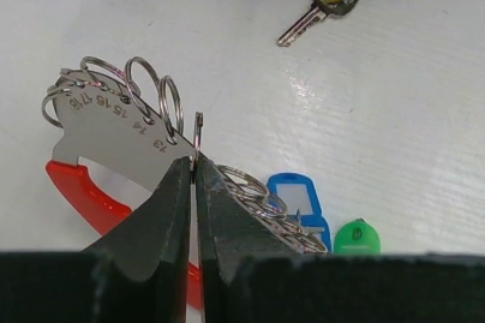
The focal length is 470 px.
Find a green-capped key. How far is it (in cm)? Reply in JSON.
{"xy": [357, 239], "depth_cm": 21.8}
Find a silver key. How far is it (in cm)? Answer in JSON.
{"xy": [322, 9], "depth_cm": 26.1}
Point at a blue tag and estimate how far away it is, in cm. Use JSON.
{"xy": [287, 185], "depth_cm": 23.0}
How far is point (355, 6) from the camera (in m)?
0.261
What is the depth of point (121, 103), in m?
0.162
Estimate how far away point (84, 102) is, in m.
0.167
